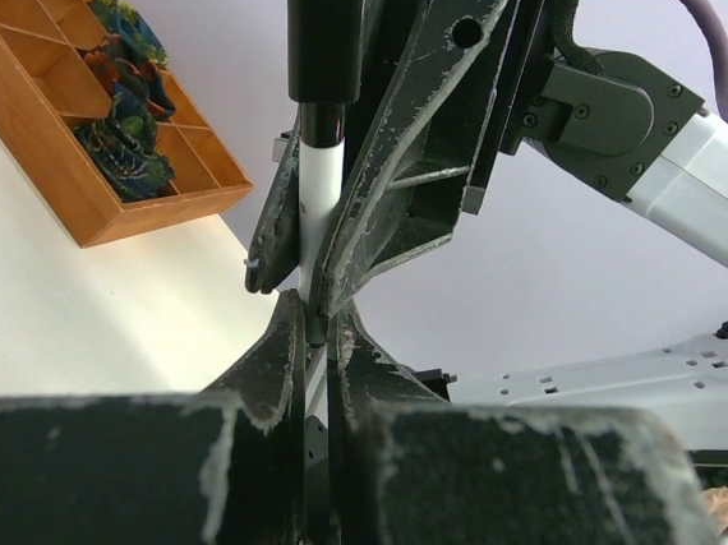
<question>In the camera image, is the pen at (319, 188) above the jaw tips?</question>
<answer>Yes</answer>
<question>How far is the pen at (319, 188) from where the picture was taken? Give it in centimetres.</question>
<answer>Roughly 10.6 centimeters</answer>
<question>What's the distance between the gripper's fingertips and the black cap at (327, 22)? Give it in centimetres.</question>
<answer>Roughly 8.7 centimeters</answer>
